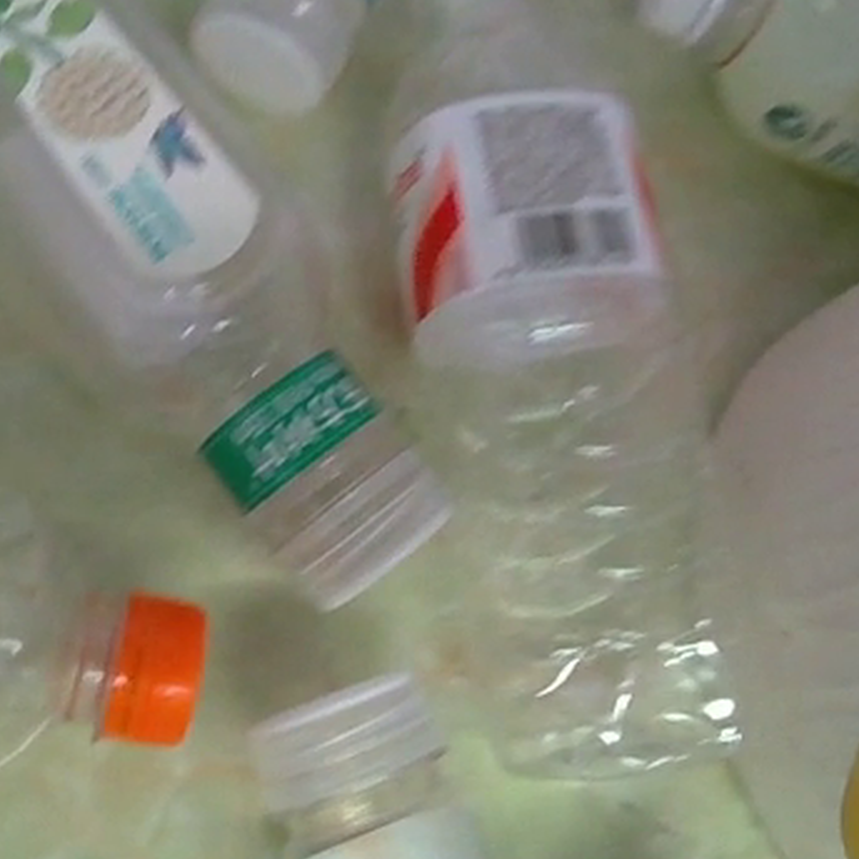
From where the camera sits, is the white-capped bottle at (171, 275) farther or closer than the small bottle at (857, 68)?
closer
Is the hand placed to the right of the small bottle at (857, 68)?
no
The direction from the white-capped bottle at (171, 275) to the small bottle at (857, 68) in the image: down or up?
up
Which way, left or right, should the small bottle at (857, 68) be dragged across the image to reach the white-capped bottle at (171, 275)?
left
